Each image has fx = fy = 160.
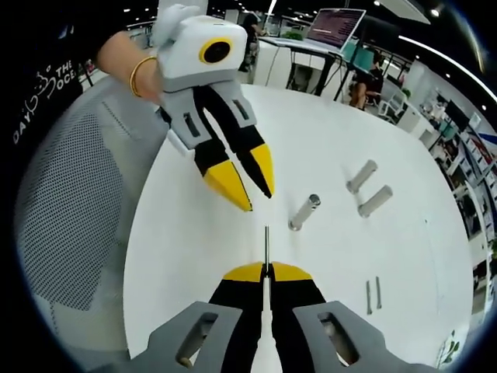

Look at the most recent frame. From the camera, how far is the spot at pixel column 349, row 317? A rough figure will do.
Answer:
4 cm
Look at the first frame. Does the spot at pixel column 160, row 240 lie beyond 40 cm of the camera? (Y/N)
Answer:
N
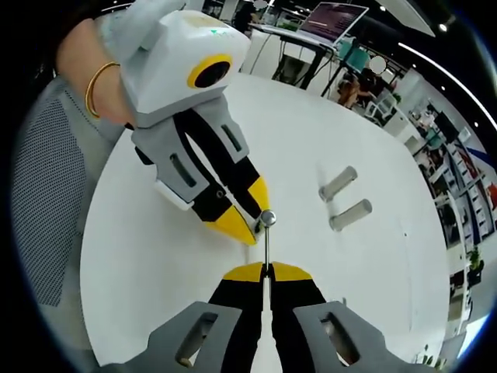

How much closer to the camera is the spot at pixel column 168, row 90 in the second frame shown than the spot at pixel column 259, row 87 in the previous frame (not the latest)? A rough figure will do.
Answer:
38 cm
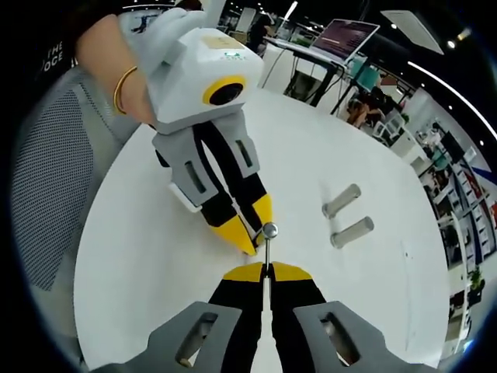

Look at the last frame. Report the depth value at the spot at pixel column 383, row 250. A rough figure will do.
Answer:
23 cm
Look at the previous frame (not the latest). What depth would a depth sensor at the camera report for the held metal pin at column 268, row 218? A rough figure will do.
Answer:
12 cm
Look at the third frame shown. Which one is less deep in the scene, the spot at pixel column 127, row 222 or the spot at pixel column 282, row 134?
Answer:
the spot at pixel column 127, row 222
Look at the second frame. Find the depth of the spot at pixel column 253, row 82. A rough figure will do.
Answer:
38 cm
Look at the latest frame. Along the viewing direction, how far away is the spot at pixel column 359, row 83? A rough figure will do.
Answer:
118 cm
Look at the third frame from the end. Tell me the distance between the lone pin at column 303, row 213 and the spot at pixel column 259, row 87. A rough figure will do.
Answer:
44 cm
